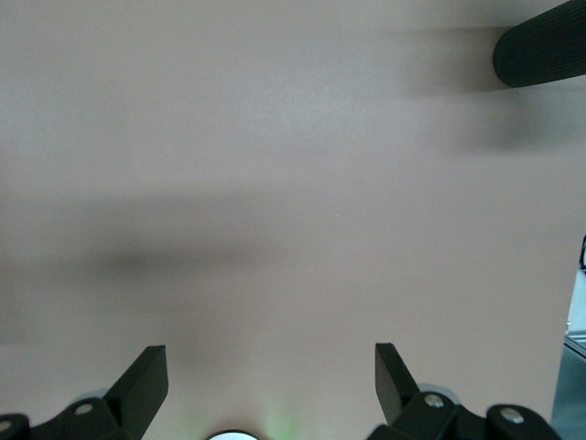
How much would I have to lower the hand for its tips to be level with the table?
44.9 centimeters
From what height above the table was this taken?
59.6 centimeters
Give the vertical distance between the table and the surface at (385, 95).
0.0 centimeters
